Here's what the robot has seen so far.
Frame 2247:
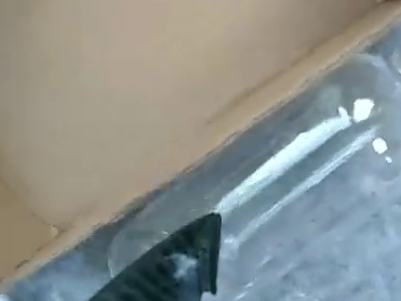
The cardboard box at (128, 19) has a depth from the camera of 6 in.
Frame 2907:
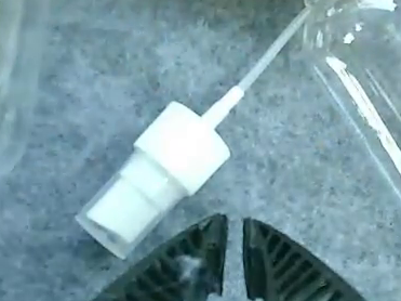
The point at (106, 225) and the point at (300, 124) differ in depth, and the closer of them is the point at (106, 225).
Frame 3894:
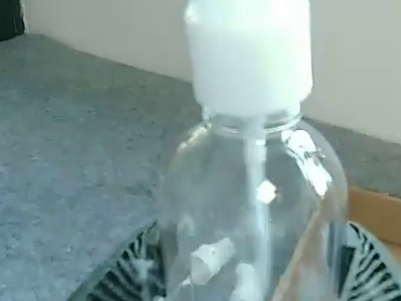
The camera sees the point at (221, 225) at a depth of 4 in.
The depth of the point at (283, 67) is 3 in.
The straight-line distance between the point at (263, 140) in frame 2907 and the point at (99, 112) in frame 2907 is 2 in.
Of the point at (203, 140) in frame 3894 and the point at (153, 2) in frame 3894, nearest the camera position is the point at (203, 140) in frame 3894.
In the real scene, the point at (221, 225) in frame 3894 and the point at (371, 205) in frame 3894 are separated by 11 in, point to point.
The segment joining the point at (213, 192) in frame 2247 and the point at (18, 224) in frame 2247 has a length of 3 in.
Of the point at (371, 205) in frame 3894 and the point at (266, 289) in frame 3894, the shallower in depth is the point at (266, 289) in frame 3894.
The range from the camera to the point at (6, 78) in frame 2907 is 6 in.
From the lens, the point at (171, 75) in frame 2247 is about 6 in away.
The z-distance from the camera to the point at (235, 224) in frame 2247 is 7 in.
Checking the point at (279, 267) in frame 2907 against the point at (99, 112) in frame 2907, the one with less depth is the point at (279, 267) in frame 2907.
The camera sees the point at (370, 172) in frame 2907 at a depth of 6 in.
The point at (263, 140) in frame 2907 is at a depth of 6 in.
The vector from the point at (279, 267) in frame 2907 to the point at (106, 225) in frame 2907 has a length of 2 in.
